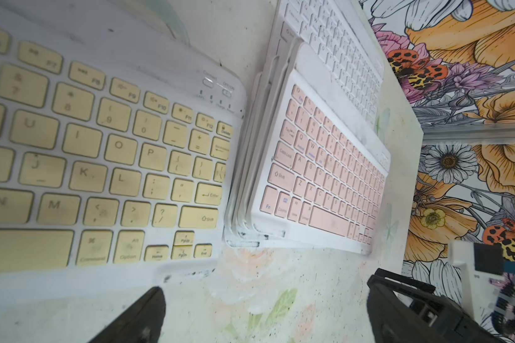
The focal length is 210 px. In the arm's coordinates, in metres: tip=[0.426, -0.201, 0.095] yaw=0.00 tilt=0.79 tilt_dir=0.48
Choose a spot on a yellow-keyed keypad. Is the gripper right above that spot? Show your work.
Yellow-keyed keypad: at (106, 145)
Going straight down, the gripper lands at: (195, 241)
Offset right in the image ≈ -0.046 m
Offset up in the image ≈ 0.065 m
Image right, in the arm's axes = (cos(yaw), sin(yaw)) = (cos(0.00), sin(0.00)) = (1.000, 0.000)
Image up, in the arm's axes = (-sin(yaw), cos(yaw)) = (0.000, 1.000)
Move = offset right · image right + offset up · image up = -0.046 · (1.000, 0.000) + 0.065 · (0.000, 1.000) = (-0.046, 0.065) m
Goal = tip + move = (0.426, -0.201) + (-0.046, 0.065) = (0.380, -0.136) m
Length of the move = √((-0.046)² + 0.065²) = 0.080 m
Lined up (within 0.02 m)? 0.080 ≥ 0.02, so no
